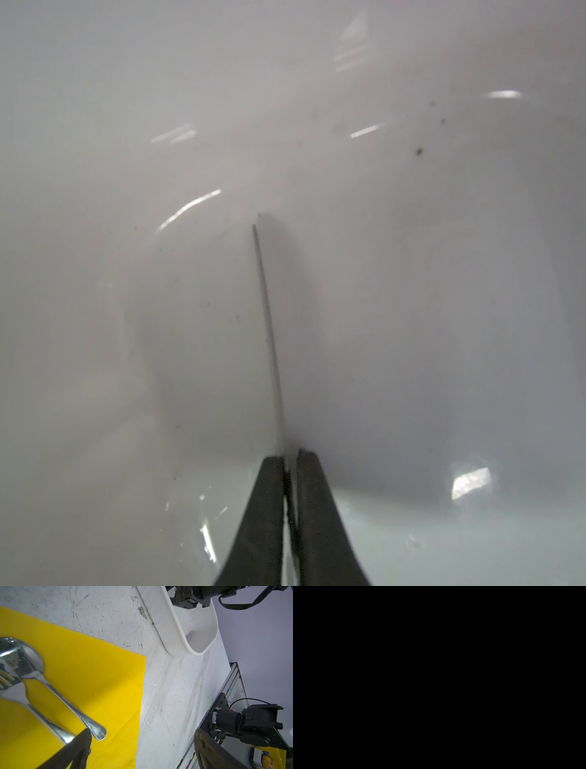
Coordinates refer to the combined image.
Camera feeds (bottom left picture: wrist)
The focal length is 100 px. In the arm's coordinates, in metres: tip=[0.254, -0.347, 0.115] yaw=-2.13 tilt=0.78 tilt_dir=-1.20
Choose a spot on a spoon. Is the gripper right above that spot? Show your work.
Spoon: pixel (63, 697)
Going straight down, the gripper lands at: (113, 715)
Gap right in the picture ≈ -0.071 m
Gap up in the picture ≈ 0.030 m
Picture right, in the arm's axes = (cos(yaw), sin(yaw)) = (cos(-2.13), sin(-2.13)) = (-0.531, -0.848)
Picture up, in the arm's axes = (-sin(yaw), cos(yaw)) = (0.848, -0.531)
Move = gap right · picture right + gap up · picture up = -0.071 · (-0.531, -0.848) + 0.030 · (0.848, -0.531) = (0.063, 0.044) m
Target = tip + move = (0.254, -0.347) + (0.063, 0.044) = (0.317, -0.303) m
Distance to move = √(0.063² + 0.044²) = 0.077 m
Lined up (within 0.02 m)? 0.077 ≥ 0.02, so no
